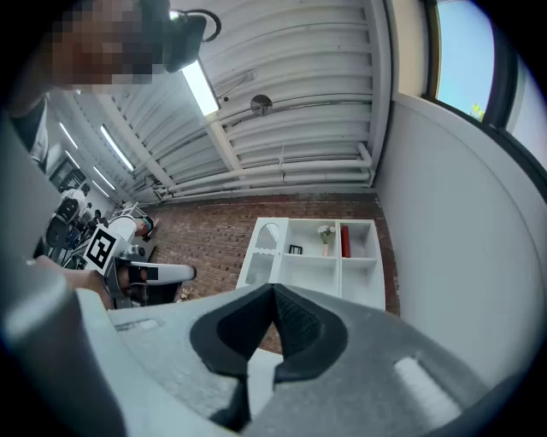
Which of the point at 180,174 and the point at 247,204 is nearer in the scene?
the point at 247,204

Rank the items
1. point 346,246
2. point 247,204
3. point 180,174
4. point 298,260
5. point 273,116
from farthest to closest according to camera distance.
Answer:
point 180,174
point 247,204
point 273,116
point 298,260
point 346,246

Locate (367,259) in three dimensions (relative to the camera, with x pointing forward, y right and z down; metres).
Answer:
(0.765, 0.657, 0.297)

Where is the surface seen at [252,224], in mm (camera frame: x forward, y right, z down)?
(1681, -283, 97)

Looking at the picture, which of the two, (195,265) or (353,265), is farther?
(195,265)

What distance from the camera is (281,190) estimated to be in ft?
6.108

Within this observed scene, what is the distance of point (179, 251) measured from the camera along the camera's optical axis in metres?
1.755

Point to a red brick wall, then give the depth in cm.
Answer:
[197,230], 191.9 cm

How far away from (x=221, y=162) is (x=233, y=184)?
0.612m

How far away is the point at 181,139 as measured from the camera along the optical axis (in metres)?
1.771

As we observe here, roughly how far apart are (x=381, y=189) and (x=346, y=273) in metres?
1.136

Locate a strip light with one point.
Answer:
[198,84]

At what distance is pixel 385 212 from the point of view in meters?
1.214

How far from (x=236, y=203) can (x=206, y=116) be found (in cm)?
131.8

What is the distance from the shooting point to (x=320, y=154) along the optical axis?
5.278 feet

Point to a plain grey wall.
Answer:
(444,222)

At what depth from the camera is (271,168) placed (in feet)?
4.913

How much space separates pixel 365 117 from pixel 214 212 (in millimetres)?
2506

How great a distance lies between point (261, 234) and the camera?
3.741ft

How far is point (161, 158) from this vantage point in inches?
86.74
